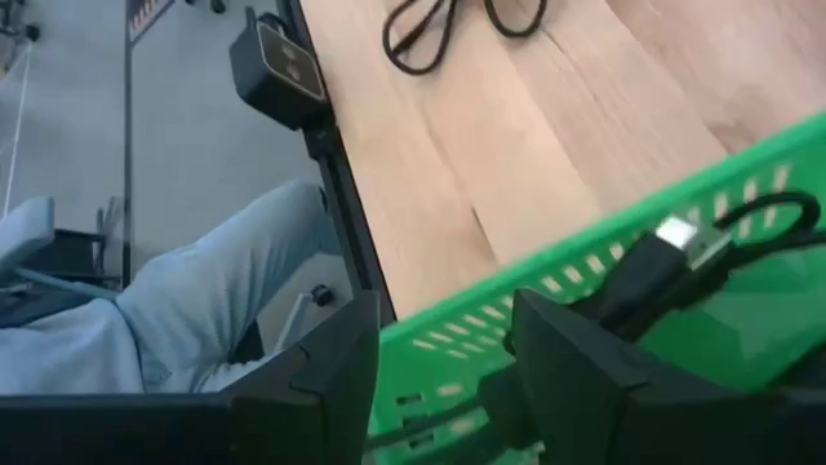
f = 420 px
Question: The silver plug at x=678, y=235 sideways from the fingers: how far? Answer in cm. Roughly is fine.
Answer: 6 cm right

